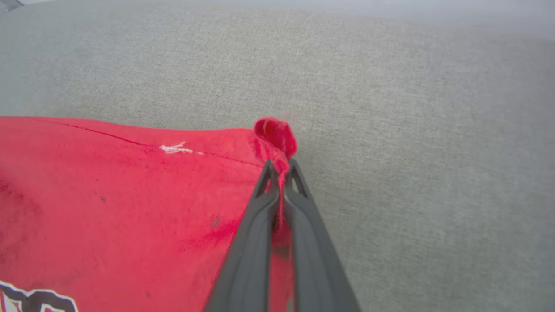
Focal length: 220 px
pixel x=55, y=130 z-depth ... 22.1 centimeters
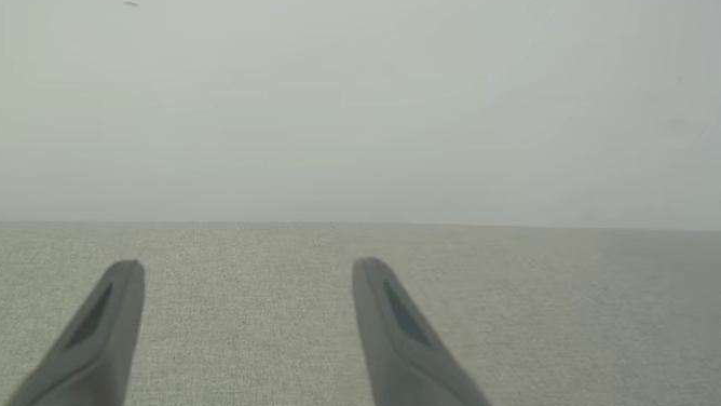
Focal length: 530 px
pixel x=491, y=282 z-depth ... 40.4 centimeters
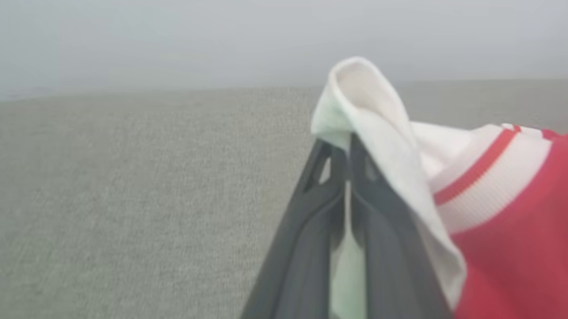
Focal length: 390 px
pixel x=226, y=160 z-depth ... 30.8 centimeters
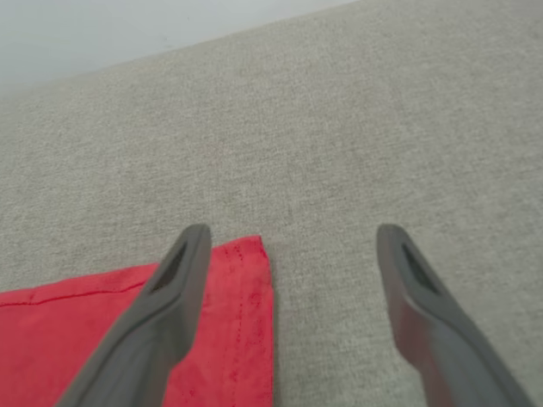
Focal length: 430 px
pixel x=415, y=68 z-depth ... 24.6 centimeters
